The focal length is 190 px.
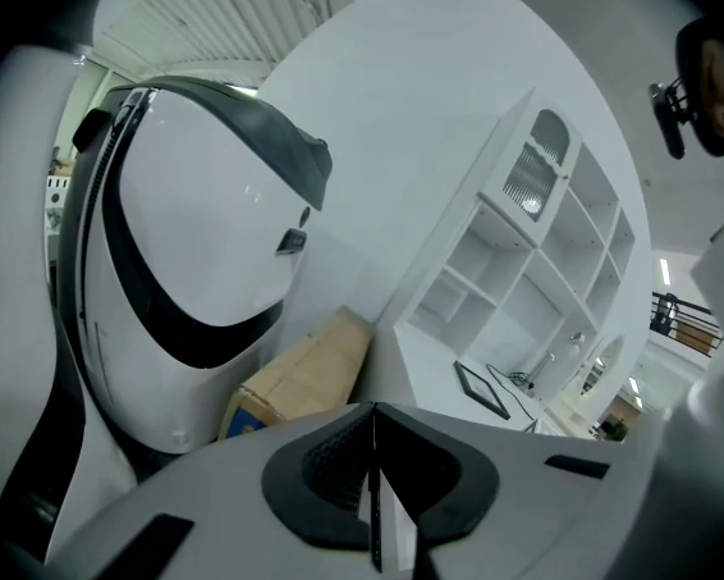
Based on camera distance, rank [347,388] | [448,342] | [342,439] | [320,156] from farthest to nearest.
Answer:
1. [448,342]
2. [320,156]
3. [347,388]
4. [342,439]

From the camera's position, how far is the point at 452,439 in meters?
0.058

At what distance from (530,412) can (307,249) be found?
1123 millimetres

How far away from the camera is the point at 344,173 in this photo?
75.3 centimetres

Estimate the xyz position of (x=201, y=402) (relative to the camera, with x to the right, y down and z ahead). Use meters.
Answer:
(-0.344, 0.230, 0.304)

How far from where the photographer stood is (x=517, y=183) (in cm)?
49.0

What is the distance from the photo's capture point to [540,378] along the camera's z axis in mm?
730

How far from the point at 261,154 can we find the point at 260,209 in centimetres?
8.7

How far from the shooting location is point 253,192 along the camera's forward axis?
26.9 centimetres

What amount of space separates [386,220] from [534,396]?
1.171m

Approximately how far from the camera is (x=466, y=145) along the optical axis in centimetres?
69.1

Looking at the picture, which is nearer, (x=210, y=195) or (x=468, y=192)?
(x=210, y=195)

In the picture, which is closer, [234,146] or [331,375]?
[234,146]

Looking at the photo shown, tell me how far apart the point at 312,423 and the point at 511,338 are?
1.125 metres

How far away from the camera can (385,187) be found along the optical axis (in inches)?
29.72

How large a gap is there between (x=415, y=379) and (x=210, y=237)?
424 millimetres

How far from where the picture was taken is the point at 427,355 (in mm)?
505

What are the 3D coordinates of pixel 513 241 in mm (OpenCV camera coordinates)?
(541, -185, 578)

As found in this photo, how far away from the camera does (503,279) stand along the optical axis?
61.5 cm

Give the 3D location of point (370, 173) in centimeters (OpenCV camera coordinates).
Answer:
(3.1, -48.6, 74.7)

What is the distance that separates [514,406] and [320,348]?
66.7 cm

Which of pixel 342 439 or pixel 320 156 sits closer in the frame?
pixel 342 439

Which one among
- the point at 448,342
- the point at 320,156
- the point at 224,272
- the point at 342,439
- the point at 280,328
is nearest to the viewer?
the point at 342,439
